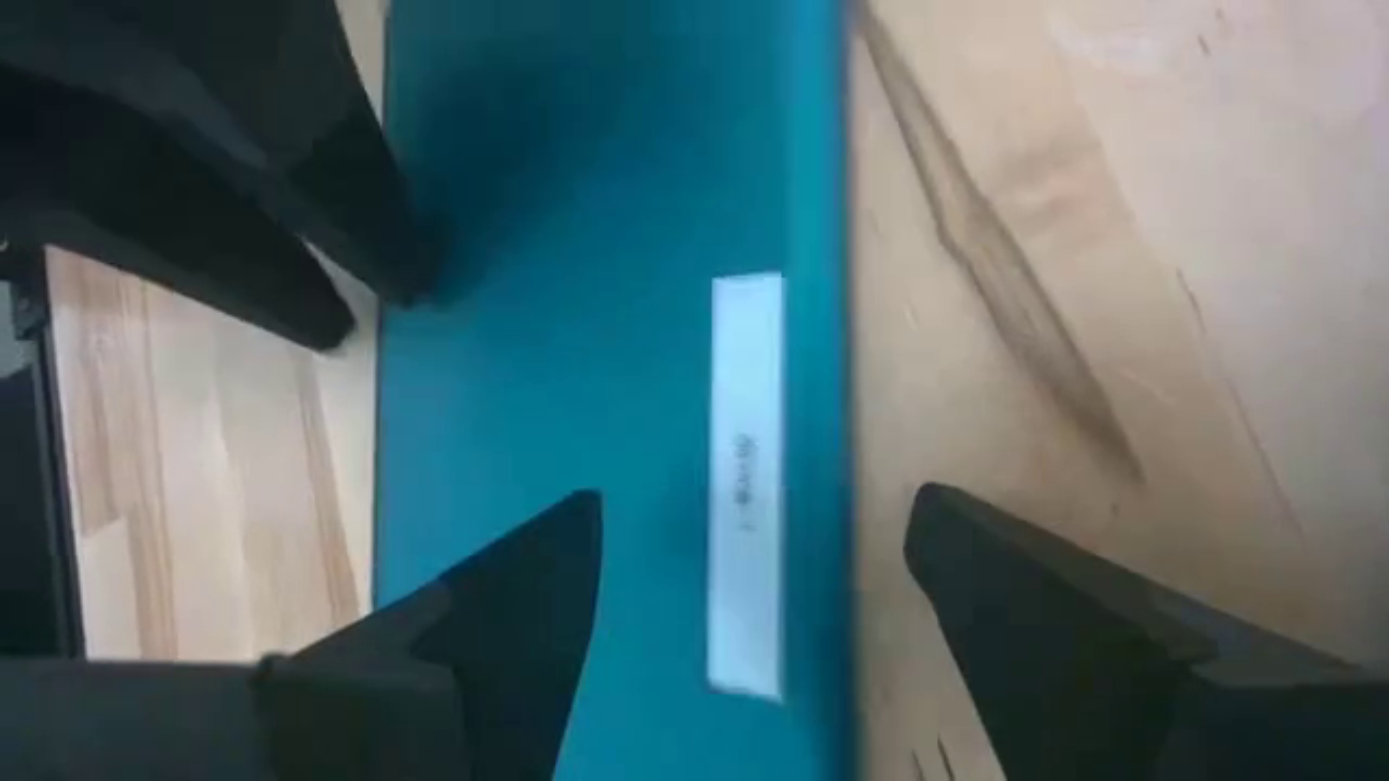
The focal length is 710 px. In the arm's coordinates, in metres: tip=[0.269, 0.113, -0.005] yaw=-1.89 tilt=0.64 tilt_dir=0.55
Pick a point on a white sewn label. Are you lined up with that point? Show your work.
White sewn label: pixel (743, 478)
Where the gripper would land if lowered vertically: (778, 511)
Offset right in the picture ~ -0.006 m
Offset up in the picture ~ 0.005 m
Picture right, in the arm's axes = (cos(yaw), sin(yaw)) = (cos(-1.89), sin(-1.89)) = (-0.314, -0.949)
Picture up, in the arm's axes = (-sin(yaw), cos(yaw)) = (0.949, -0.314)
Move = offset right * picture right + offset up * picture up = -0.006 * (-0.314, -0.949) + 0.005 * (0.949, -0.314) = (0.007, 0.004) m
Target = tip + move = (0.269, 0.113) + (0.007, 0.004) = (0.276, 0.117) m
Length of the move = sqrt(0.007**2 + 0.004**2) = 0.008 m
Lined up (within 0.02 m)? 0.008 < 0.02, so yes
